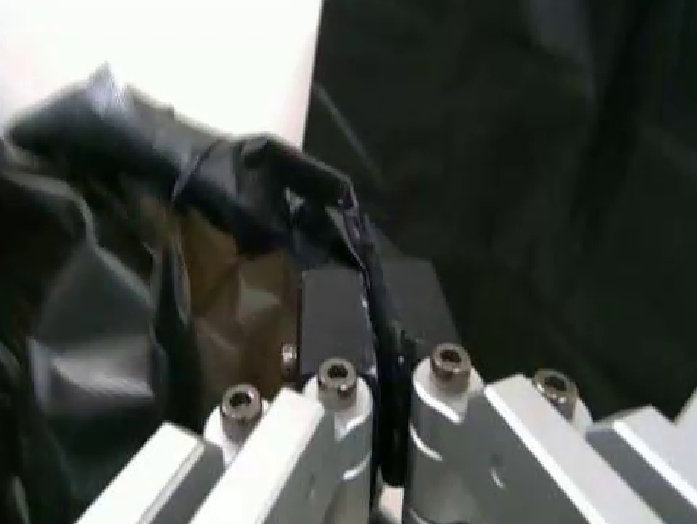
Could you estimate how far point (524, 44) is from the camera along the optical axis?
31.2 centimetres

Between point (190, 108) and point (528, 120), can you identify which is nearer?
point (528, 120)

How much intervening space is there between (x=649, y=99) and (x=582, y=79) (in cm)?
4.0

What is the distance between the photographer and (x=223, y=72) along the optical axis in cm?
45.7

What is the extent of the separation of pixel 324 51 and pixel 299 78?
0.255 feet

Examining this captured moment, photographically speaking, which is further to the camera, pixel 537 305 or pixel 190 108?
pixel 190 108

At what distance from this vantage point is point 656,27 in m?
0.273

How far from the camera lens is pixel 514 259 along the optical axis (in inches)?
14.08

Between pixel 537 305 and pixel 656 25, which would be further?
pixel 537 305

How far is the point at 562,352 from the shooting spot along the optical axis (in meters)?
0.333

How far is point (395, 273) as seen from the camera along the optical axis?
12.0cm

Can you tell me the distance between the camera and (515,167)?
34.1 centimetres

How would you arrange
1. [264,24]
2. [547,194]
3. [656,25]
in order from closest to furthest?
[656,25] < [547,194] < [264,24]

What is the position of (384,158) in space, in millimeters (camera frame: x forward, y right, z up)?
(368, 26, 60)

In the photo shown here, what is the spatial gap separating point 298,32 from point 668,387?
32.7 centimetres

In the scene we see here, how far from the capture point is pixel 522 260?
35.3 cm

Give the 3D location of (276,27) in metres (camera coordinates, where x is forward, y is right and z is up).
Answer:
(0.413, -0.066, 0.157)

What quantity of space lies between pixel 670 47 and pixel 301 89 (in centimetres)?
26.7

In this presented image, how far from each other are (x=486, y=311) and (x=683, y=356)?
0.129 meters

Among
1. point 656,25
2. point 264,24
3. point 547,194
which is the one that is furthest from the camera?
point 264,24

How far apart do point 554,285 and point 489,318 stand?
0.059m

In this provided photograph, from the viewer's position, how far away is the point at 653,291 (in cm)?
28.6

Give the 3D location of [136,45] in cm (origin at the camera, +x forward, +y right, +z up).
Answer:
(50.6, -24.0, 18.2)
